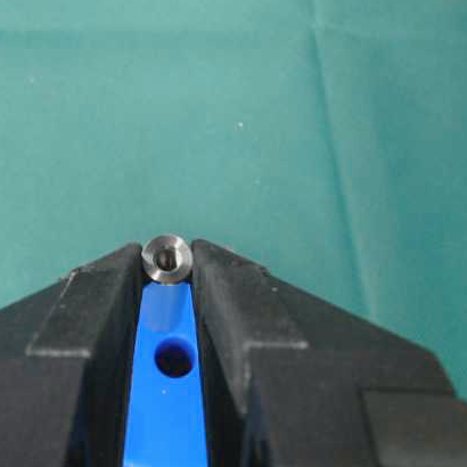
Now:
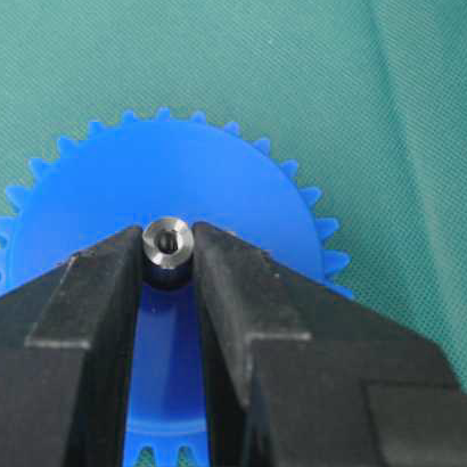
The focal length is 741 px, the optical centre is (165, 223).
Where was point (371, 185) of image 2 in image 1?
[331, 294]
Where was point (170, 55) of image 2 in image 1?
[181, 189]
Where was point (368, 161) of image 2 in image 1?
[329, 276]
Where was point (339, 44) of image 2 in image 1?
[310, 186]
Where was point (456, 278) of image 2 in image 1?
hidden
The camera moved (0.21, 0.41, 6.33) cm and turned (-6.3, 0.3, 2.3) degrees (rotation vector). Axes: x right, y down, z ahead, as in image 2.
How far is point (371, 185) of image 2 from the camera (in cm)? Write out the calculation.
Same point in image 1: (331, 294)
Lens distortion: small
With the camera's turn undone = (331, 294) rotated by (6.3, -0.3, -2.3) degrees = (327, 206)
Parallax in x = 327 - 371 = -44 px
Pixels from centre = 327 - 165 = 162 px
Depth = (focal length * move right - pixels from centre * move ahead) / parallax = (741 * 0.21 - 162 * 6.33) / (-44) = (155.61 - 1025.46) / (-44) = -869.85 / (-44) = 19.8 cm
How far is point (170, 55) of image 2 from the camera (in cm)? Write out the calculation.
Same point in image 1: (181, 189)
Lens distortion: small
With the camera's turn undone = (181, 189) rotated by (6.3, -0.3, -2.3) degrees = (174, 106)
Parallax in y = 106 - 55 = 51 px
Pixels from centre = 106 - 223 = -117 px
Depth = (focal length * move down - pixels from centre * move ahead) / parallax = (741 * 0.41 - (-117) * 6.33) / 51 = (303.81 - (-740.61)) / 51 = 1044.42 / 51 = 20.5 cm
